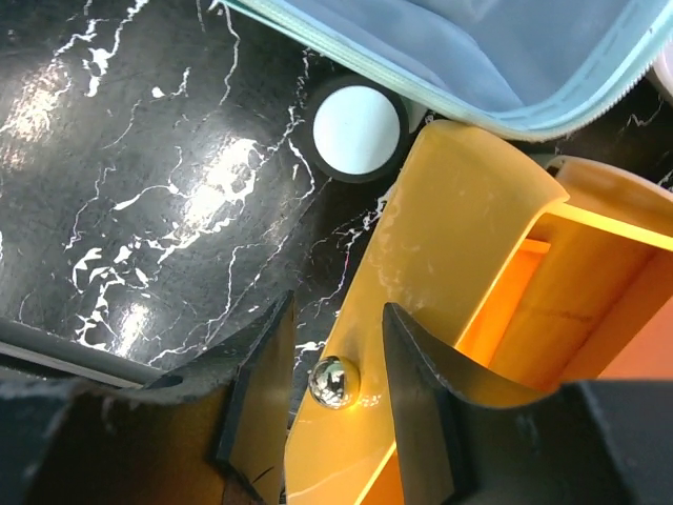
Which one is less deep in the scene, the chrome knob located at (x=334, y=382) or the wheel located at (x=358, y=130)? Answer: the chrome knob
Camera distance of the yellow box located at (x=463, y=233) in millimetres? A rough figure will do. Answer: 130 mm
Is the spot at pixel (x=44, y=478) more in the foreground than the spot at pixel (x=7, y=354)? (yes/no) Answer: yes
